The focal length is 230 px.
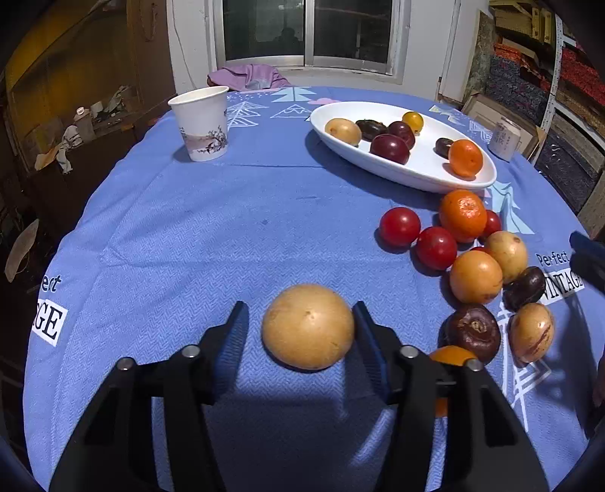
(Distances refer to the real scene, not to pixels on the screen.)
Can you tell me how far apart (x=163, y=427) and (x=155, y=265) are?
11.2cm

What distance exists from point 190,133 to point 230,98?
32.4 centimetres

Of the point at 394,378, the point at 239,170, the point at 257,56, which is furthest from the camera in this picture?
the point at 257,56

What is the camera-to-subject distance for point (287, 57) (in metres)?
1.055

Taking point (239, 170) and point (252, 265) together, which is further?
point (239, 170)

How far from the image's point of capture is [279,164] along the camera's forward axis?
0.790 ft

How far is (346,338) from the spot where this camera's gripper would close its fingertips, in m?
0.038

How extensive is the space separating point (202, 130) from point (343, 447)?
0.297 m

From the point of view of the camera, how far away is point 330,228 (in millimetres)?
178

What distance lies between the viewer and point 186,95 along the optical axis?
218 mm

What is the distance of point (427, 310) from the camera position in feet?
0.431

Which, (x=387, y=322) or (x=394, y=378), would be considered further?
(x=387, y=322)

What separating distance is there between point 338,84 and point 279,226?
1.376 meters

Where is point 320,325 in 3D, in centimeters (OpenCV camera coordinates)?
(0.9, 3.3, 9.7)

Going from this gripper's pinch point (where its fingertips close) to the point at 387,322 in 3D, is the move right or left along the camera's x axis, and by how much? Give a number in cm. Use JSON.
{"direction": "right", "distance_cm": 5.3}

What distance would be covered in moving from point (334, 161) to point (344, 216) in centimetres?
9.1

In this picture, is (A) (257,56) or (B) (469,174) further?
(A) (257,56)

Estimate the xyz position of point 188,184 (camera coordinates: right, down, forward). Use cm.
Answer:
(-11.4, -6.8, 21.5)

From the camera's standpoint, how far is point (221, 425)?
0.287ft

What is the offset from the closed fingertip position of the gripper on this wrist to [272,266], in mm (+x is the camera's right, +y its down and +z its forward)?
(-17, -24, 23)

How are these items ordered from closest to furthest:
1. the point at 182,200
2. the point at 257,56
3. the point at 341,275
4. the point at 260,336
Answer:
the point at 260,336
the point at 341,275
the point at 182,200
the point at 257,56

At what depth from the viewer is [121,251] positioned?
0.499 feet

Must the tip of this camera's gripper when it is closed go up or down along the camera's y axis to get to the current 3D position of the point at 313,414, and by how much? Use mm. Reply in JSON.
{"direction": "down", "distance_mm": 47}

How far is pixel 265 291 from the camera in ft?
0.461

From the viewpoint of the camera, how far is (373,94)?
49.1 centimetres

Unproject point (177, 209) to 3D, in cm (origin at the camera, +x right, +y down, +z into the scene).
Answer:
(-10.9, -3.6, 18.8)
